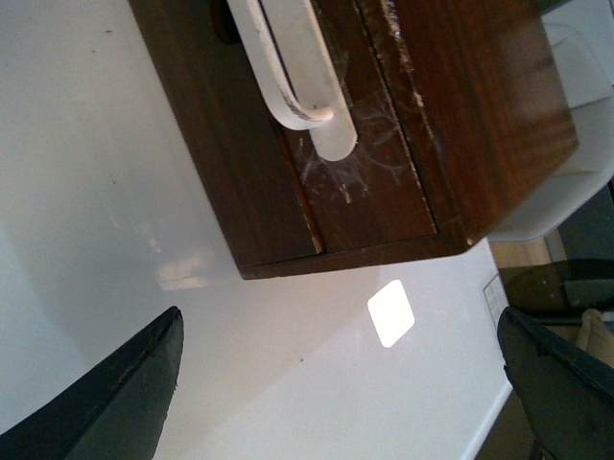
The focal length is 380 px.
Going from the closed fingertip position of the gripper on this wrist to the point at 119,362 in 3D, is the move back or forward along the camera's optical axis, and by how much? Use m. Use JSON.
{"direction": "back", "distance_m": 0.023}

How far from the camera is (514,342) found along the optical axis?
0.094 metres

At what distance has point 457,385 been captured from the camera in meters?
0.558

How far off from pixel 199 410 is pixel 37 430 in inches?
10.48

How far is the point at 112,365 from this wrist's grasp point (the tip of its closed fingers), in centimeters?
5.3

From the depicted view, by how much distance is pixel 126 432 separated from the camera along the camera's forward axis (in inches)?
2.93

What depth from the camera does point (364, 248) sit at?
221 mm

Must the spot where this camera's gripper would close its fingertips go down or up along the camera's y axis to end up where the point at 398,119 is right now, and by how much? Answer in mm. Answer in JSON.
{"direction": "up", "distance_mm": 77}

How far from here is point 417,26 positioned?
18.1 cm

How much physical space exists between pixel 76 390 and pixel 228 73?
0.722ft

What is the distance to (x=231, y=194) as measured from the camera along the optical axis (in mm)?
295

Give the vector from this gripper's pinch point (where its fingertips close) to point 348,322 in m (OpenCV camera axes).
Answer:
(0.039, 0.076, 0.327)

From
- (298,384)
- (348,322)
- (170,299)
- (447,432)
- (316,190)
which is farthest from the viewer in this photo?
(447,432)

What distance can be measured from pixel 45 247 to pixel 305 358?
0.243 meters

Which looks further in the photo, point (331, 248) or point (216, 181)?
point (216, 181)

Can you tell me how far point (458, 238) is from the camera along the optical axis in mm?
181

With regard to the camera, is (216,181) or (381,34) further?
(216,181)

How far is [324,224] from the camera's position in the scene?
0.781ft

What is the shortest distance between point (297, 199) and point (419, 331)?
352 millimetres

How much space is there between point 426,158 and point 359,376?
1.033 feet

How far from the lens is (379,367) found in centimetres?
45.0

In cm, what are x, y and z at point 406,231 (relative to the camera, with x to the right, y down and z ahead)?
(5.1, -0.2, 19.8)

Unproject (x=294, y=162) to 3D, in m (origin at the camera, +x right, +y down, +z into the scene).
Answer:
(-0.008, -0.045, 0.237)

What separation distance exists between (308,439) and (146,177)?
0.926ft

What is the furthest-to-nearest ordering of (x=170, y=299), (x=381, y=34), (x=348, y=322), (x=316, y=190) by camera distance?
(x=348, y=322)
(x=170, y=299)
(x=316, y=190)
(x=381, y=34)

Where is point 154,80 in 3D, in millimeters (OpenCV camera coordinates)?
(-127, -129, 317)

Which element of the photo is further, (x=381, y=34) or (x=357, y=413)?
(x=357, y=413)
